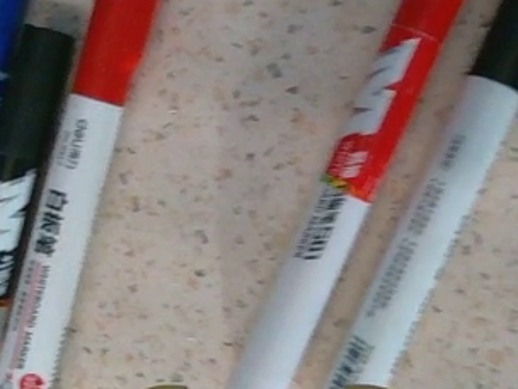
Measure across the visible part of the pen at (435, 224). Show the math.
Real size ≈ 1.4 cm
Endpoints: (407, 211), (457, 234)
Size in pixels = √((457 - 407)² + (234 - 211)²) = 55 px
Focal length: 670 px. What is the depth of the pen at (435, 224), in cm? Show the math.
Depth = focal length · real size / size in pixels = 670 · 1.4 / 55 = 17.1 cm
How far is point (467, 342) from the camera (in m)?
0.180
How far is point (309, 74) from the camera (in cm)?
18.8
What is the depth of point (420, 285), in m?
0.169
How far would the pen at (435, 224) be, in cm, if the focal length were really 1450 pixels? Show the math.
Depth = focal length · real size / size in pixels = 1450 · 1.4 / 55 = 36.9 cm
